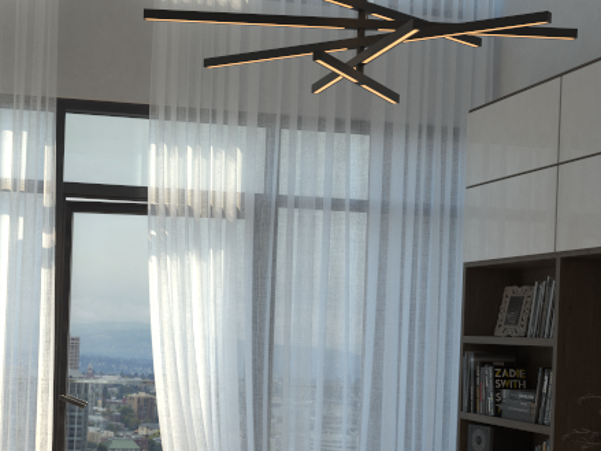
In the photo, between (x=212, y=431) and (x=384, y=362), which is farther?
(x=384, y=362)

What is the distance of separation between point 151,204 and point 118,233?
40 cm

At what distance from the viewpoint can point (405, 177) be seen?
6.78 metres

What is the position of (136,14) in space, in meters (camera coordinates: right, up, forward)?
(-0.88, 1.12, 6.54)

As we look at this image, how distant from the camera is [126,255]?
6691 mm

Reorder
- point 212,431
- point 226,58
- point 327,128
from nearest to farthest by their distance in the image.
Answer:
1. point 226,58
2. point 212,431
3. point 327,128

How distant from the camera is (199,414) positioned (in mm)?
6137

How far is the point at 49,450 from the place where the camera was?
19.9 feet

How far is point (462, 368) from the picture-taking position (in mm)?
6367

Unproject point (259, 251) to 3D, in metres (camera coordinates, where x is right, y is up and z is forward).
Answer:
(-0.22, -0.14, 6.46)

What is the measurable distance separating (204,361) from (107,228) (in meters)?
1.01

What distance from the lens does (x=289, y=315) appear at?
6.45 m

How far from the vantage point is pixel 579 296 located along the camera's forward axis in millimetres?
5471

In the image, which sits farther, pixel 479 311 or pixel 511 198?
pixel 479 311

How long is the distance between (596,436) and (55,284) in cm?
289

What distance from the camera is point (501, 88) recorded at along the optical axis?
6923 millimetres

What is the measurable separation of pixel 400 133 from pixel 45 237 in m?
2.00

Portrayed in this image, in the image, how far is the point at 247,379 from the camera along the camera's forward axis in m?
6.34

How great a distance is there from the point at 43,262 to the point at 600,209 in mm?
2742

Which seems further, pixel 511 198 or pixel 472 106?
pixel 472 106

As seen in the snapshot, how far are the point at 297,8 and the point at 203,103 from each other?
72 cm

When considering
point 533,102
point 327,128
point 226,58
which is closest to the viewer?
point 226,58

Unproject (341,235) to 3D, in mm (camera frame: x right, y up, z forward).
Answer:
(218, -55, 6601)
